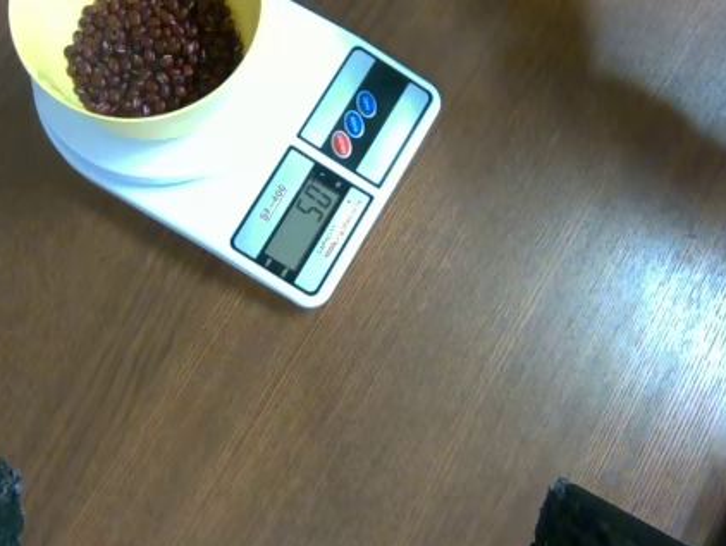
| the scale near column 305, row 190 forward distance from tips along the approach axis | 24 cm |
